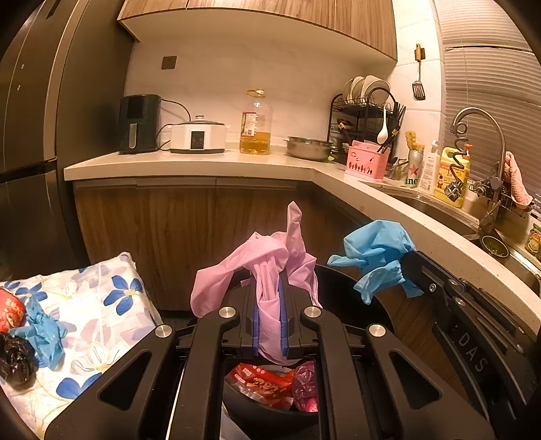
**Question:** From the viewpoint of this shot, is the floral cloth at x=101, y=304 under 200 millimeters away?
**Answer:** no

**Question:** dist the black trash bin at x=338, y=281 to the air fryer at x=139, y=124? Reply in plain English.
**Answer:** Best guess: 1023 millimeters.

**Question:** Could you estimate how much farther the steel bowl at x=309, y=147 is from the camera than the blue glove at x=375, y=254? Reply in plain English.
**Answer:** Something like 901 millimeters.

**Question:** Give the 3D distance separating the oil bottle at x=256, y=125 and the white L-shaped counter at x=202, y=163. Reply in plain English.
**Answer:** Close to 440 millimeters.

**Question:** How far does the camera sit from the cooker at x=198, y=137? Reply in plain English.
**Answer:** I'd say 812 millimeters.

